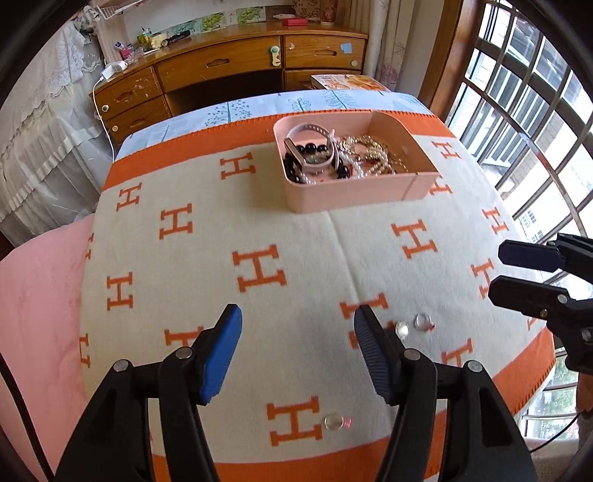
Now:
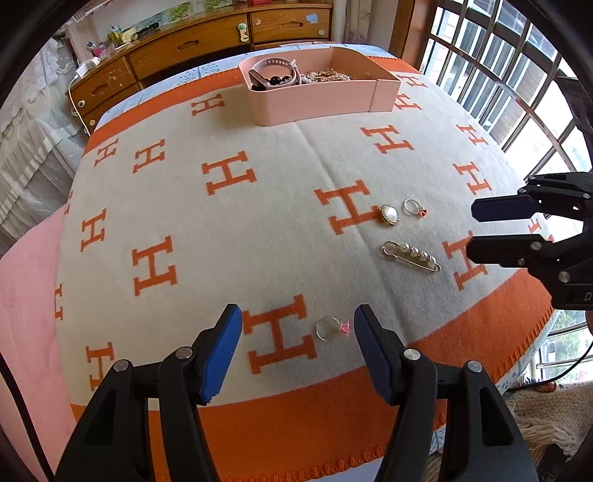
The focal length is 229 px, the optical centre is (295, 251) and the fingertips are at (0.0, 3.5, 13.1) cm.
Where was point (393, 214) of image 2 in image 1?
[404, 332]
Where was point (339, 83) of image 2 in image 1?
[377, 176]
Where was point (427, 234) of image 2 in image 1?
[430, 345]
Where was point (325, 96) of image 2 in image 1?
[361, 189]
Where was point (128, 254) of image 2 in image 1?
[160, 331]
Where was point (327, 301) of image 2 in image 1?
[337, 402]
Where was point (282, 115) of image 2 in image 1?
[316, 205]
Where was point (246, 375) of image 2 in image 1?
[267, 446]
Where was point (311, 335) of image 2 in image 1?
[320, 424]
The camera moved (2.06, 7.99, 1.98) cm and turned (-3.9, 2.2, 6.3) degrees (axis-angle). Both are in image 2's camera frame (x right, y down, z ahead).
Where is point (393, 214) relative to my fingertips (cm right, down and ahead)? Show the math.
In image 1: (404, 332)
Lens distortion: too large to triangulate
Depth: about 17.4 cm
Right of the camera: about 8.1 cm
Down from the camera: about -3.1 cm
Offset = (right, down, depth) - fingertips = (8.1, -3.1, 17.4) - (0.0, 3.5, 13.1) = (8.1, -6.6, 4.3) cm
Between the fingers? no
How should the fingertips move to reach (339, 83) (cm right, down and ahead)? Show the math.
In image 1: (377, 176)
Lens distortion: too large to triangulate
Depth: about 18.8 cm
Right of the camera: about 4.6 cm
Down from the camera: about -17.6 cm
Offset = (right, down, depth) - fingertips = (4.6, -17.6, 18.8) - (0.0, 3.5, 13.1) = (4.6, -21.1, 5.7) cm
Between the fingers? no
